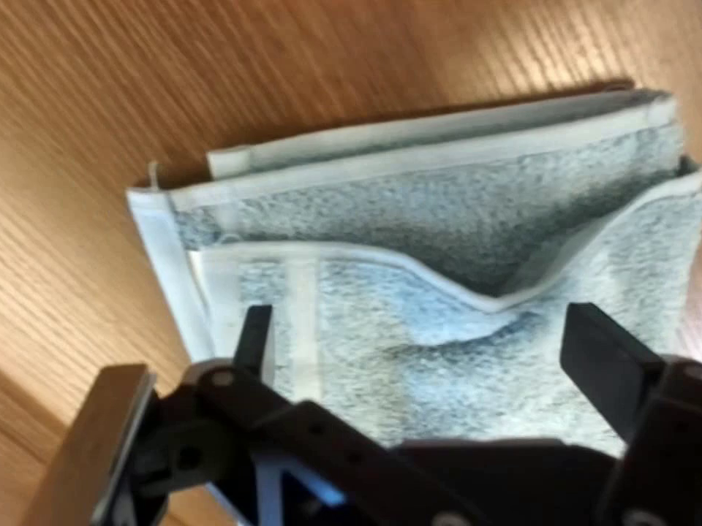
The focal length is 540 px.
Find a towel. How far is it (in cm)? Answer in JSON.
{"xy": [417, 232], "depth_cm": 17.9}
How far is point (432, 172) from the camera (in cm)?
17.0
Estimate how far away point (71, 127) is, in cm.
16.9
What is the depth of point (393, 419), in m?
0.208
